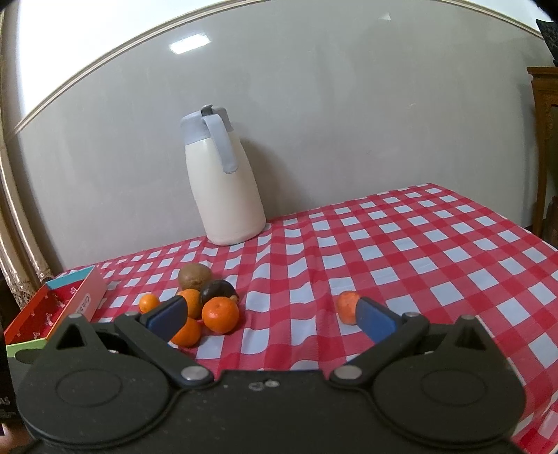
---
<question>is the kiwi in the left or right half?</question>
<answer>Left</answer>
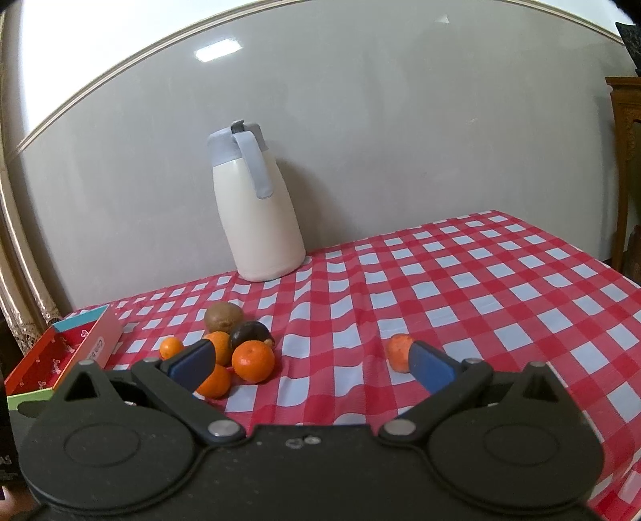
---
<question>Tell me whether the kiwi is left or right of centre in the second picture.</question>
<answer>Left</answer>
